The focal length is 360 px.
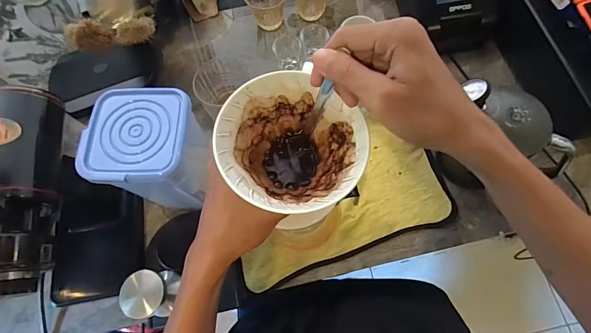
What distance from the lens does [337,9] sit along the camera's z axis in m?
0.641

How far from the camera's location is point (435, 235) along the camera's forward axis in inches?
20.13

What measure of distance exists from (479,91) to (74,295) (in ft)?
1.937

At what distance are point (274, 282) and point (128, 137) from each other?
10.51 inches

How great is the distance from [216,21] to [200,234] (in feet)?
1.604

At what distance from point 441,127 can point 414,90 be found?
0.030m

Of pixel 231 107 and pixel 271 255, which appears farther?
pixel 271 255

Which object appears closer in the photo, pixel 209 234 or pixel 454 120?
pixel 454 120

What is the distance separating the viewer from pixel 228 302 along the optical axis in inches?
19.28

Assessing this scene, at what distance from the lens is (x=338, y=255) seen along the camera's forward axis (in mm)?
509

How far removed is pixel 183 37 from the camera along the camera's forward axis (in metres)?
0.651

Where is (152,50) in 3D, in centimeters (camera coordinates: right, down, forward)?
(-25.7, -20.8, 63.2)

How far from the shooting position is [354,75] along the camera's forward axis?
0.234 metres

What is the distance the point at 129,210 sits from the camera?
52.8cm

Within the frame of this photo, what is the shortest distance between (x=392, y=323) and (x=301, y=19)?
509mm

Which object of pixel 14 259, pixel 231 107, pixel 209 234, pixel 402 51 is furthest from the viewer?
pixel 14 259

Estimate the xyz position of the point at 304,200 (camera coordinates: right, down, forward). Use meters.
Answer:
(0.007, 0.024, 0.269)

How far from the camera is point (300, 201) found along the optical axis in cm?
26.7

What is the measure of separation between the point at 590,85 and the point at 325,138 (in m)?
0.402

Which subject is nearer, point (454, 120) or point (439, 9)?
point (454, 120)

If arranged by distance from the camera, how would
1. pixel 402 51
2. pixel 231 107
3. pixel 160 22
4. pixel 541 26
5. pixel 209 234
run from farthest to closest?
pixel 160 22
pixel 541 26
pixel 209 234
pixel 231 107
pixel 402 51

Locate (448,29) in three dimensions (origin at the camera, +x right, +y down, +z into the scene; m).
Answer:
(0.241, -0.216, 0.551)

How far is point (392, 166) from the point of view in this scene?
1.778 feet
